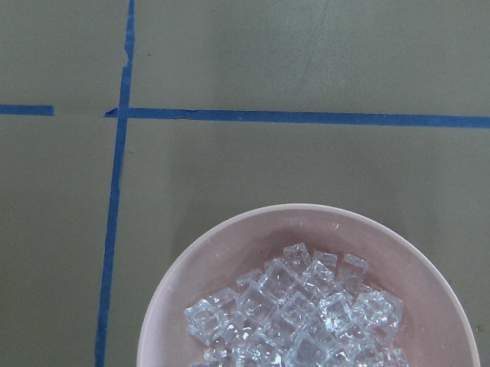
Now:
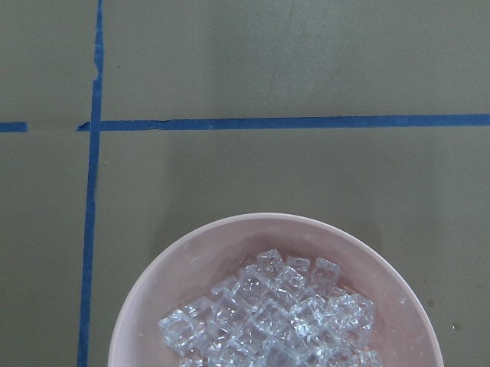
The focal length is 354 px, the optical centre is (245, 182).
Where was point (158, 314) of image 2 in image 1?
[183, 303]
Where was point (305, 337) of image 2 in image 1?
[333, 332]
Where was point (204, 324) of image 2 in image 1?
[227, 316]
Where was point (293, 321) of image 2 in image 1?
[322, 315]
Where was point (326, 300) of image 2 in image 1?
[354, 296]
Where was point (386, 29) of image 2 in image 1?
[420, 28]
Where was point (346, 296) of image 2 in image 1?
[375, 292]
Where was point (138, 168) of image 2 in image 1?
[165, 157]
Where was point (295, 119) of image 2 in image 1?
[325, 115]
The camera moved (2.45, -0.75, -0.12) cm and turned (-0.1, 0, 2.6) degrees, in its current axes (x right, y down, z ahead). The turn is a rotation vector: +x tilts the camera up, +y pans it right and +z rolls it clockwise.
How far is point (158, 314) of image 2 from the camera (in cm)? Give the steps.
Match in image 1: (183, 303)
Lens distortion: small
With the camera's turn undone = (183, 303) rotated by (0.1, 0, -2.6) degrees = (189, 305)
Parallax in x = 189 - 158 = 31 px
Pixels from centre = 189 - 245 = -56 px
Depth = (focal length * move right - pixels from centre * move ahead) / parallax = (354 * 2.45 - (-56) * (-0.12)) / 31 = (867.3 - 6.72) / 31 = 860.58 / 31 = 27.8 cm
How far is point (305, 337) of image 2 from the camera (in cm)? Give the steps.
Match in image 1: (333, 332)
Lens distortion: small
With the camera's turn undone = (333, 332) rotated by (0.1, 0, -2.6) degrees = (340, 327)
Parallax in x = 340 - 305 = 35 px
Pixels from centre = 340 - 245 = 95 px
Depth = (focal length * move right - pixels from centre * move ahead) / parallax = (354 * 2.45 - 95 * (-0.12)) / 35 = (867.3 - (-11.4)) / 35 = 878.7 / 35 = 25.1 cm
